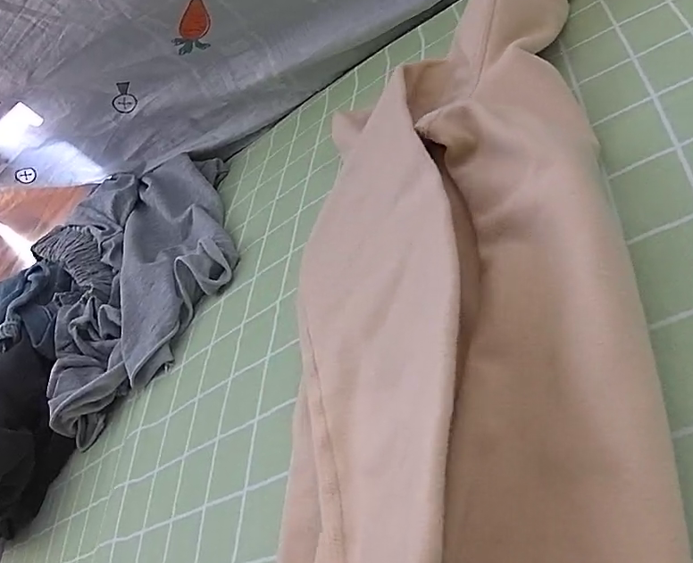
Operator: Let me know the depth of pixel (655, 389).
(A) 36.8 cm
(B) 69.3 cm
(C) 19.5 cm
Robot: (C)
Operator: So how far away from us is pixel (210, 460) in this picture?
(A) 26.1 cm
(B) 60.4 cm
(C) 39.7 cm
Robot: (C)
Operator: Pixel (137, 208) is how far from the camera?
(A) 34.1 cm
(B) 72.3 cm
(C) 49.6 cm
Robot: (B)
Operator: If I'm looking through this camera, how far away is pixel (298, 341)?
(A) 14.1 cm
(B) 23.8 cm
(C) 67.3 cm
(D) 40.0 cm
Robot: (D)
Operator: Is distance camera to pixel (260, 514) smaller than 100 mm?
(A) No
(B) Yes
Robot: (A)
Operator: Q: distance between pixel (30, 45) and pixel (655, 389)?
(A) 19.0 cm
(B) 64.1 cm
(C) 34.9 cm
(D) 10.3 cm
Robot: (B)
